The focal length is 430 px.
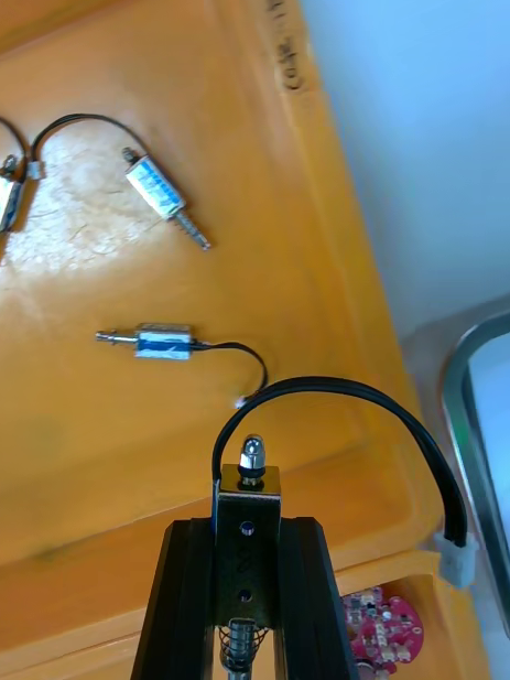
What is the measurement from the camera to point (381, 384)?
0.19m

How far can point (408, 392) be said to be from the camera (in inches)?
7.55

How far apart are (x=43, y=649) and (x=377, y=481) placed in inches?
8.06

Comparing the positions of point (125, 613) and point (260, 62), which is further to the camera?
point (125, 613)

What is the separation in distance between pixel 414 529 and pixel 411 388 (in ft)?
0.26

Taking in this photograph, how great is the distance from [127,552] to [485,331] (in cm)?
24.7

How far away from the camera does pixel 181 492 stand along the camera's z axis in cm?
28.3

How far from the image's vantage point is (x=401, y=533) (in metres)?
0.22

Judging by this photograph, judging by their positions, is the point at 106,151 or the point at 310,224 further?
the point at 106,151

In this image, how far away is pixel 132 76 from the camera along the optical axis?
0.671 feet

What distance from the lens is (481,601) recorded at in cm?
32.8

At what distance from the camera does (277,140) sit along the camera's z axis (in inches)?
7.84

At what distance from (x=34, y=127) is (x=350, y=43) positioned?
6.36 inches

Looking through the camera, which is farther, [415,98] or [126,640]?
[126,640]

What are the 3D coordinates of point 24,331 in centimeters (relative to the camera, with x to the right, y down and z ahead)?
(-13.1, -0.5, 24.3)

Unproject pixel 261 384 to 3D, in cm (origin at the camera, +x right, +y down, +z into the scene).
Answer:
(0.4, 2.6, 25.8)

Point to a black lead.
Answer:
(323,389)

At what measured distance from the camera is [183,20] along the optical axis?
198 mm

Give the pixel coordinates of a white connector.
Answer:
[459,559]
